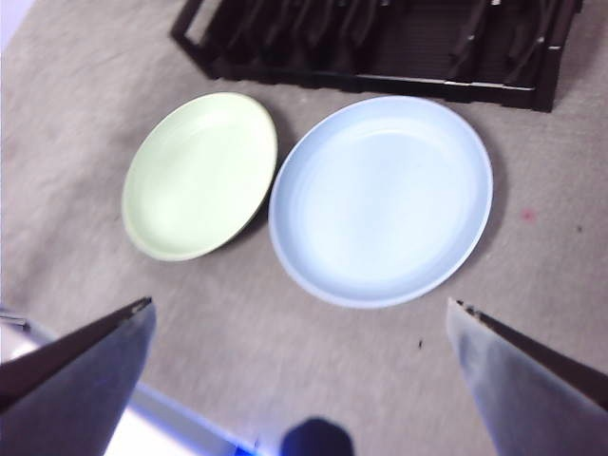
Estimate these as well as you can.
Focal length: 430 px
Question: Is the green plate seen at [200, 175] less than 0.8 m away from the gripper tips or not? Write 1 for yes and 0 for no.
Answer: 1

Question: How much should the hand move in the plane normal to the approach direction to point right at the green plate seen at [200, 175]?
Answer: Left 0.129 m, then down 0.053 m.

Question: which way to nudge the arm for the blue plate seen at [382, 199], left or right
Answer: Right.

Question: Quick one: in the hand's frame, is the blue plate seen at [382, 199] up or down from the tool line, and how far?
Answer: Down 0.049 m.

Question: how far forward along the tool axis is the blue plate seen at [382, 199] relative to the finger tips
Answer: 0.277 m.

